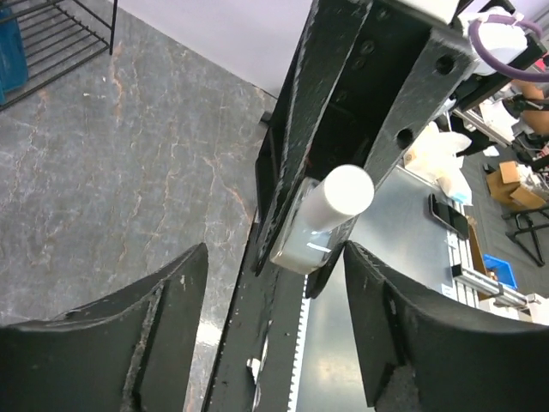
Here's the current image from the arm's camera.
The camera depth at the spot at (54,295) is 39.5 cm.
As the crow flies, the spot at (515,203) to the spot at (329,215) is 342.3 cm.
When the spot at (342,158) and the spot at (515,203) are compared by distance to the camera, the closer is the spot at (342,158).
The camera sees the spot at (181,268) at a depth of 11.0 cm.
The camera sees the spot at (386,363) at a depth of 9.2 cm.
The distance between the lens and the spot at (515,126) is 133.9 cm.
